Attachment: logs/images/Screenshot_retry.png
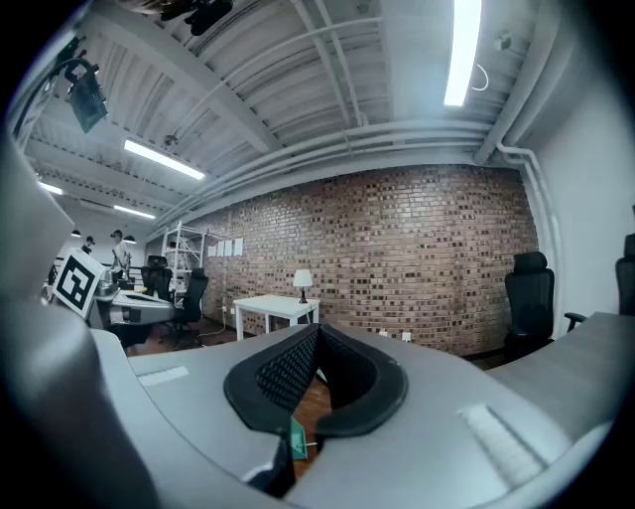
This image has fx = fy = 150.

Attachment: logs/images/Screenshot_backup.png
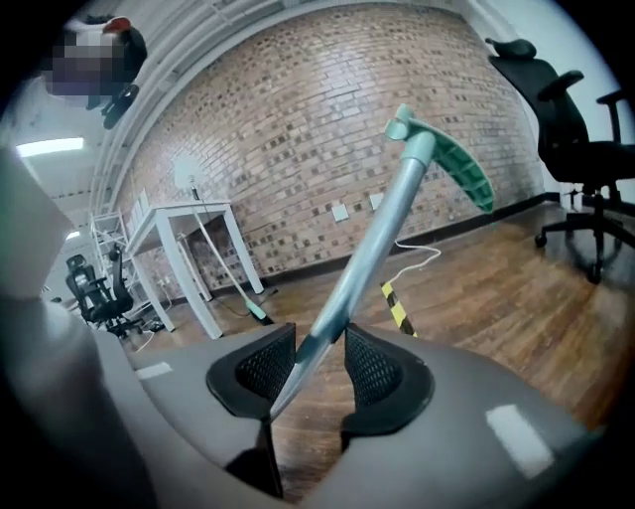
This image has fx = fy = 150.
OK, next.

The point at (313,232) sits 3.3 feet from the camera.
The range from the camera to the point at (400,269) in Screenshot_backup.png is 2.5 feet.
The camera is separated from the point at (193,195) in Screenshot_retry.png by 8.1 feet.
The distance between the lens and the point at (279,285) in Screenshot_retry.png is 6.6 feet.
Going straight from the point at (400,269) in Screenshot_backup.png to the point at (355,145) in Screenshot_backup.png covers 2.6 feet.
